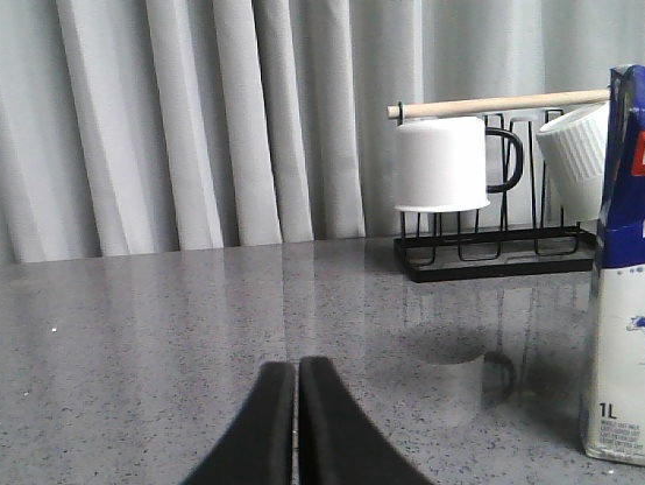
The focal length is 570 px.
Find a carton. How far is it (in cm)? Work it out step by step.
Location: (630, 399)
Edge pixels: (631, 67), (631, 462)
Size in pixels = 462 - 67 = 395 px
Real size: about 19.8 cm
Depth = focal length * real size / size in pixels = 570 * 19.8 / 395 = 28.6 cm
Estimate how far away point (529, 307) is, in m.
0.509
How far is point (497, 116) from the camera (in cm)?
61.4
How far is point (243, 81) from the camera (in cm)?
71.8
